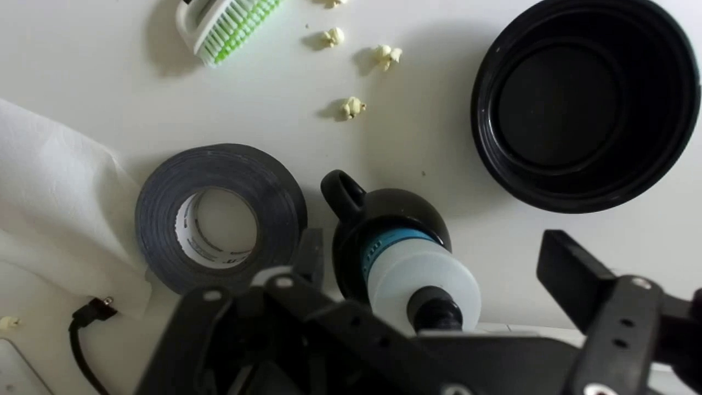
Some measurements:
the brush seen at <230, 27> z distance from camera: 34.9 cm
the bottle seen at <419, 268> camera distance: 22.4 cm
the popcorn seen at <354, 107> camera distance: 37.8 cm
